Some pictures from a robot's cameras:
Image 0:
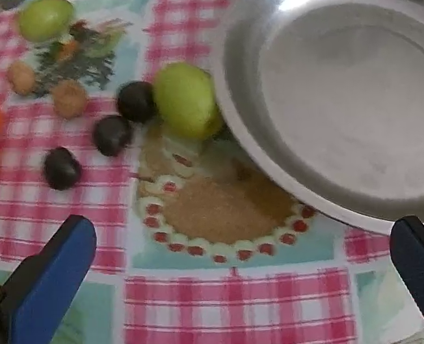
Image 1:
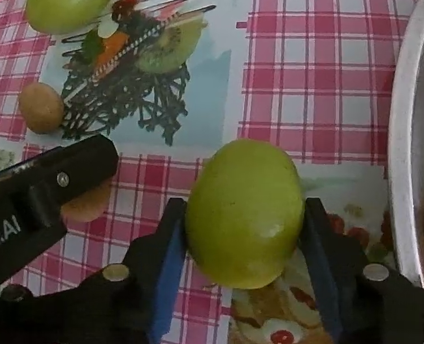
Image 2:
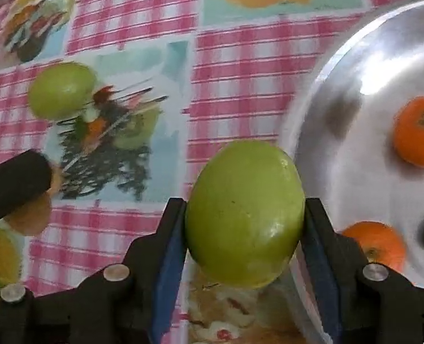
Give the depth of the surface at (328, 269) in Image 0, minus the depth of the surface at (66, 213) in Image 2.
-49 mm
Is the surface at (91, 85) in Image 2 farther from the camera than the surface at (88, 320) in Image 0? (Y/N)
Y
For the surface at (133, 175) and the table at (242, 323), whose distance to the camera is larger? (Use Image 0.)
the surface at (133, 175)
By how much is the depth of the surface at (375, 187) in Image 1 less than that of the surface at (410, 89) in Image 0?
90 mm
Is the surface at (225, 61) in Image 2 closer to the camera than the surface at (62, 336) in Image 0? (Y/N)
N
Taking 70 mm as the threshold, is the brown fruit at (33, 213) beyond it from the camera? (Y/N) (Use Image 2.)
Y
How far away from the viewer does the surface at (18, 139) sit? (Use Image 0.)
around 233 mm
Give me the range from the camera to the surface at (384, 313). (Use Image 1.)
around 64 mm
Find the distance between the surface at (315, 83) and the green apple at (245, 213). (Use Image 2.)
around 90 mm
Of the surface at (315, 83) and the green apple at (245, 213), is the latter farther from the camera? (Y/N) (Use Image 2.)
N
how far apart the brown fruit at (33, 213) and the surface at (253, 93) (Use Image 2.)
around 140 mm
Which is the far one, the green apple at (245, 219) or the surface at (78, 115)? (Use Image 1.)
the surface at (78, 115)
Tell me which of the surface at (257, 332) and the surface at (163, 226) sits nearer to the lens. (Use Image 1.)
the surface at (163, 226)
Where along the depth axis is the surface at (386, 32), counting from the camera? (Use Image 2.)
around 161 mm
